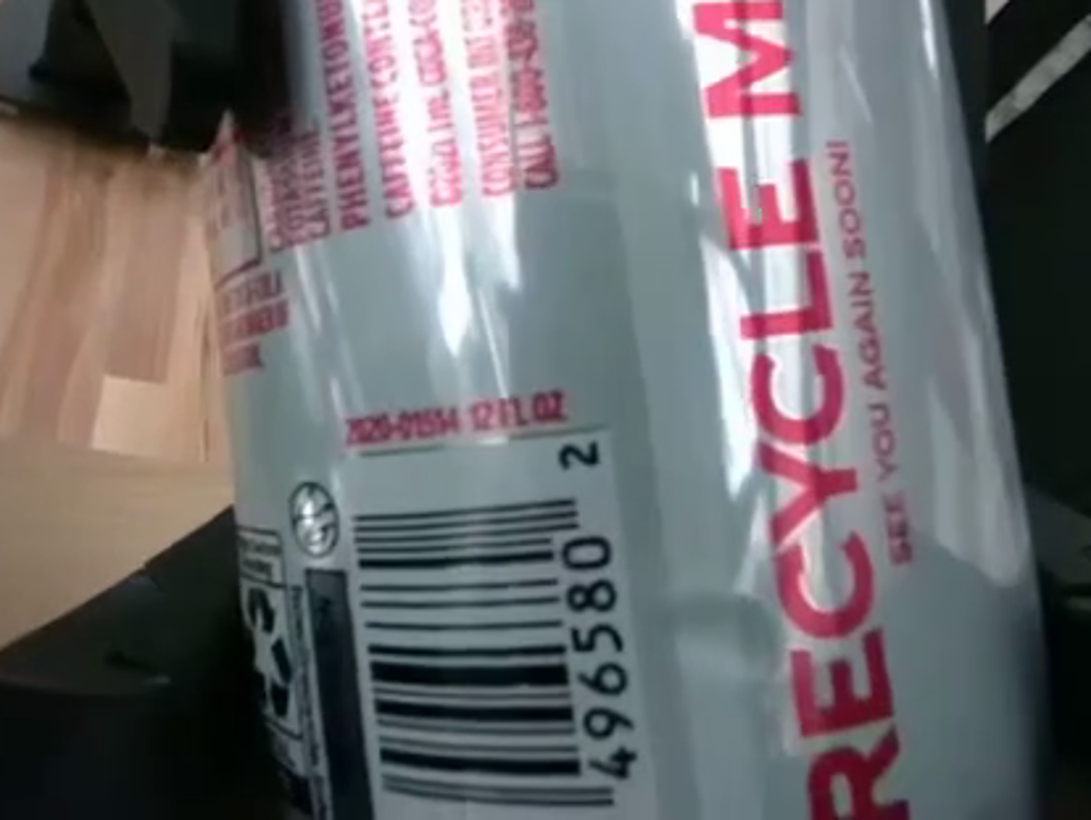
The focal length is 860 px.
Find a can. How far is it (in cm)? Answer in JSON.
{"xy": [633, 531], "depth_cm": 5.5}
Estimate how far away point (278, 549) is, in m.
0.065
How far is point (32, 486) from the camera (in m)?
0.263
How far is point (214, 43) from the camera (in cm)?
5.6
